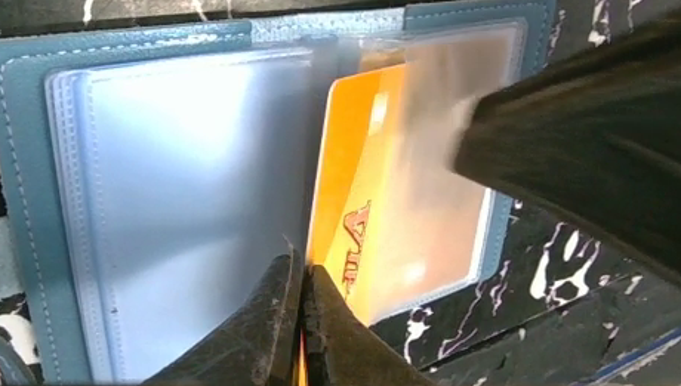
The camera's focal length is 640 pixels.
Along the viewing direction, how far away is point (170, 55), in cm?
14.2 cm
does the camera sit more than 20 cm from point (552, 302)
yes
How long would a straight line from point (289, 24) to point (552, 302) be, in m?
0.194 m
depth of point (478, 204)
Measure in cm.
21.7 cm
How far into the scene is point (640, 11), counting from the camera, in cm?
22.3 cm
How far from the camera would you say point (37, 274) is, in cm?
14.8 cm
